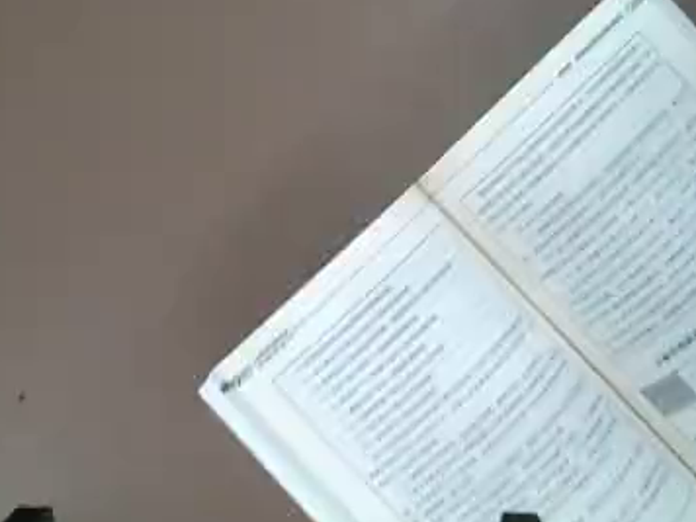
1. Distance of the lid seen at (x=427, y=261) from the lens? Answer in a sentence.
I can't tell, because I don't see any lid.
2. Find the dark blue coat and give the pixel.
I don't see the dark blue coat anywhere in the frame.
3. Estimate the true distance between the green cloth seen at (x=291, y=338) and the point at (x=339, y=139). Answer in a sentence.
I don't see the green cloth anywhere in the frame.
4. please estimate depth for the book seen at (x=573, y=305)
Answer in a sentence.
The depth of the book seen at (x=573, y=305) is 40.2 cm.
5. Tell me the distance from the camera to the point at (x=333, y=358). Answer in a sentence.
Relative to the camera, the point at (x=333, y=358) sits at a depth of 37.8 cm.
